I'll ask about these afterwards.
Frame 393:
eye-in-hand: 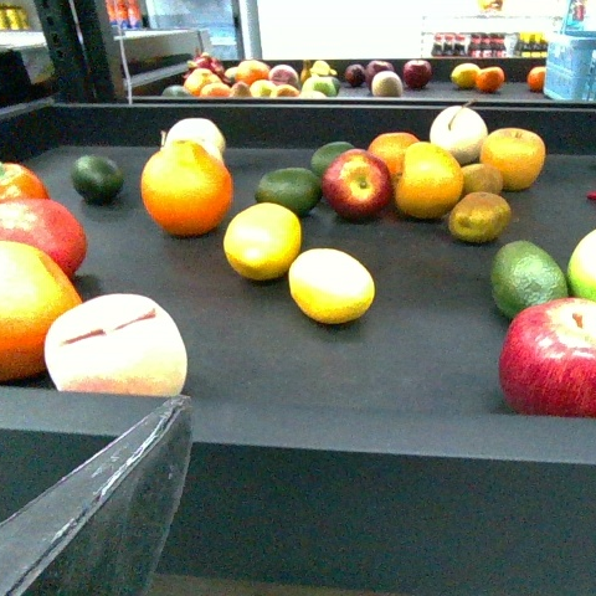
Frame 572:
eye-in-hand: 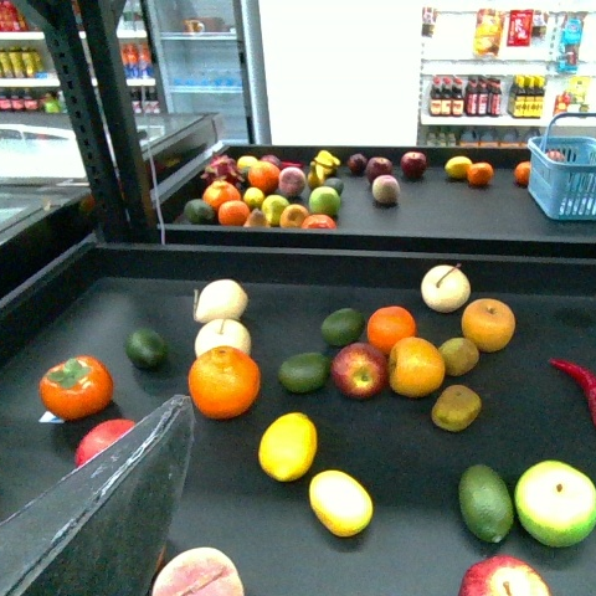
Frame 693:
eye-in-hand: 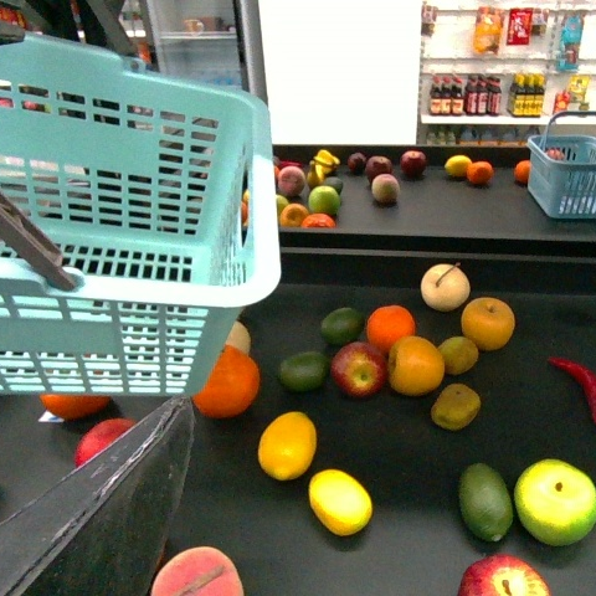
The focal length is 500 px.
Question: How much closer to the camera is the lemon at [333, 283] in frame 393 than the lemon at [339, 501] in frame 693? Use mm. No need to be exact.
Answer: 143 mm

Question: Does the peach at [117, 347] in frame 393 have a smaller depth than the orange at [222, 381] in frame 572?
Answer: Yep

